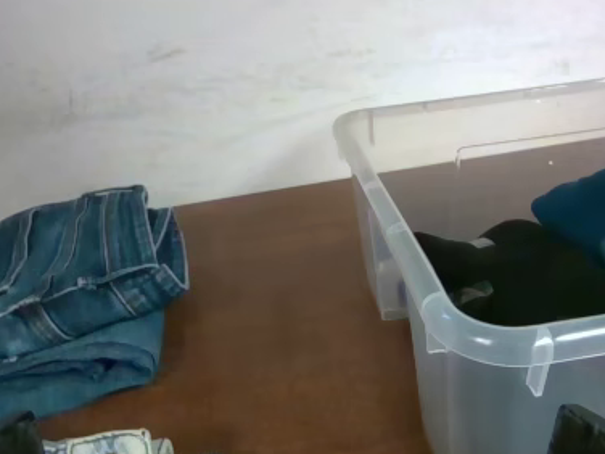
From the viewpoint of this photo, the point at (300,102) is 590 mm away.
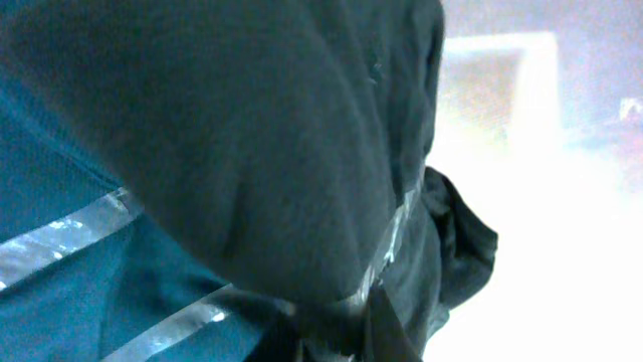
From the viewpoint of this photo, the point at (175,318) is 130 mm away.
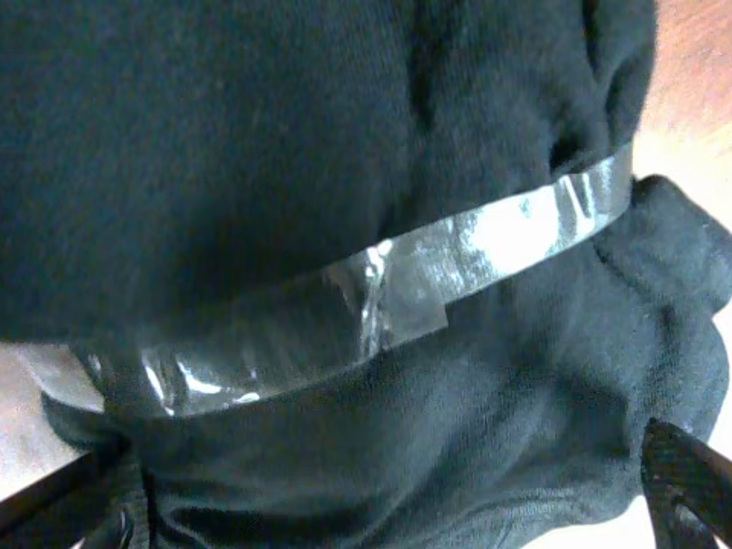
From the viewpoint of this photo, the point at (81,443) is 98 mm away.
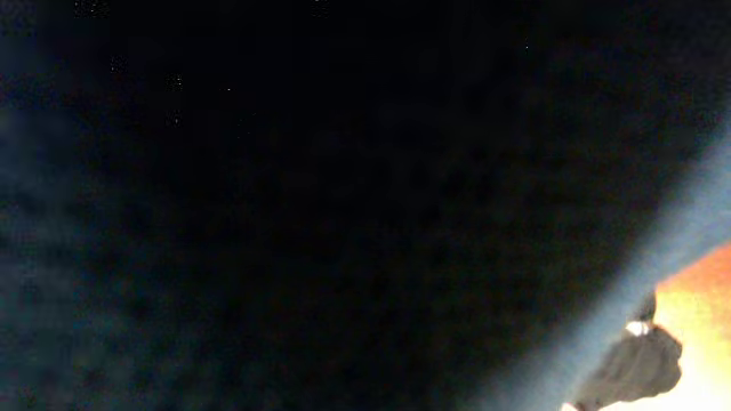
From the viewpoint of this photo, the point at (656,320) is 397 mm away.
